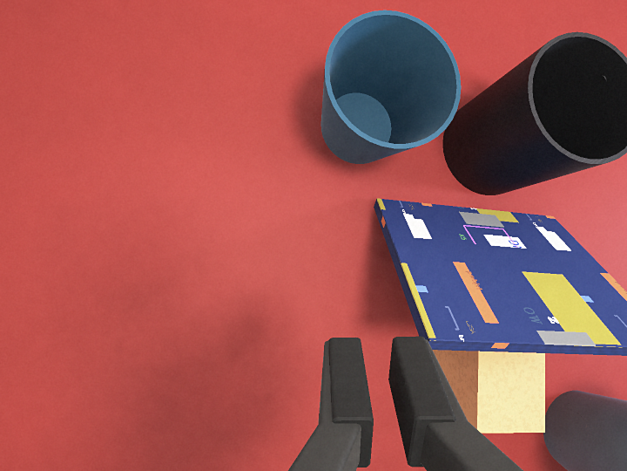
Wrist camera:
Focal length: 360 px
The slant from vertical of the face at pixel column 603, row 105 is 0 degrees.
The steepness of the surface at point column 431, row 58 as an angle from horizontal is 80 degrees.
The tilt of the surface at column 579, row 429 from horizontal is 82 degrees.
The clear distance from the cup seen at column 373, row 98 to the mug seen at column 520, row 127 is 3 cm.
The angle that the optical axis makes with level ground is 79 degrees.
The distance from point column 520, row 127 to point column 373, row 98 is 12 cm.
